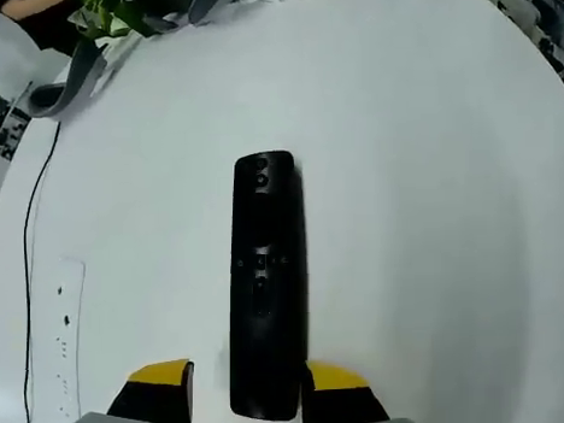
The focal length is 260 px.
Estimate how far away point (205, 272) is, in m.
0.154
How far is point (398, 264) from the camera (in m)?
0.117
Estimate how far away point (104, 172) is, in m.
0.224
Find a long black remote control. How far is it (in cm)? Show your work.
Pixel: (266, 234)
Edge pixels: (231, 285), (304, 285)
Span in the image = 304 − 231 = 73 px
Real span ≈ 3.7 cm
Depth = focal length × real span ÷ span in the image = 260 × 3.7 ÷ 73 = 13.2 cm
